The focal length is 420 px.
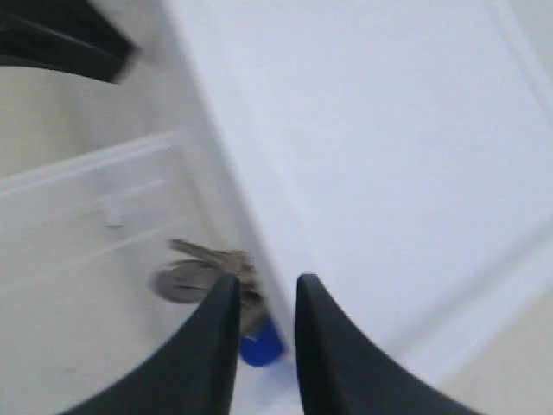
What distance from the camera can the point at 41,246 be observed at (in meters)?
0.34

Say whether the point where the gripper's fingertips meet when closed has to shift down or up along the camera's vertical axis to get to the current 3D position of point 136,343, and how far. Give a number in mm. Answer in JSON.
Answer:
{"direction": "down", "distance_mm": 92}

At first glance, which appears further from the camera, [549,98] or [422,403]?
[549,98]

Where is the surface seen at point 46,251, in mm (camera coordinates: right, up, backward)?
(-182, -49, -342)

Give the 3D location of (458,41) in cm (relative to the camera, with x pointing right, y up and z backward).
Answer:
(11.4, 9.2, -26.8)

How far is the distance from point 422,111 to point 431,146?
2.0 centimetres

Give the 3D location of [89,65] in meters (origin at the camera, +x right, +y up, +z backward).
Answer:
(-0.105, 0.070, -0.243)

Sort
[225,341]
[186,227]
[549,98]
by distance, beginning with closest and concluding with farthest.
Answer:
[225,341]
[549,98]
[186,227]

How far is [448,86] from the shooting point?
250mm

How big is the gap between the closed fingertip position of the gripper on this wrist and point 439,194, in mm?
137

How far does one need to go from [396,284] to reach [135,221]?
25.8 centimetres

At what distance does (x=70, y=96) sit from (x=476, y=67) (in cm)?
33.8

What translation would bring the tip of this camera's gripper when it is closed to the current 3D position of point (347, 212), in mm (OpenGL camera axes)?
(34, 21, -77)

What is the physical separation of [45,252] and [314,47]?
266mm

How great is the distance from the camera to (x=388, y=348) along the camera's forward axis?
18.0cm

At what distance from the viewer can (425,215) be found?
215 mm

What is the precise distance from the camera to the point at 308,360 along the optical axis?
0.09 metres

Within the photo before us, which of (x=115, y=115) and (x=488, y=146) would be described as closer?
(x=488, y=146)

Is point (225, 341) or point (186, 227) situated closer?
point (225, 341)

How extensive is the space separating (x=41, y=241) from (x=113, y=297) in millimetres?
72

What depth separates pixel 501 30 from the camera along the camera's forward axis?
11.41 inches

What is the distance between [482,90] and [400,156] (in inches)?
3.41

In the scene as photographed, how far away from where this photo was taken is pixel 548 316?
1.911ft

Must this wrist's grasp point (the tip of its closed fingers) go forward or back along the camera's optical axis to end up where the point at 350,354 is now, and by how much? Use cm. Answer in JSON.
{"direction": "back", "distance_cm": 4.2}

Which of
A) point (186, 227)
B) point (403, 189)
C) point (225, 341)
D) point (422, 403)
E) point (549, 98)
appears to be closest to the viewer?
point (422, 403)

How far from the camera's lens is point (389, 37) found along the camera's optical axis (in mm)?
242

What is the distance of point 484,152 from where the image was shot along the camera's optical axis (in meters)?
0.25
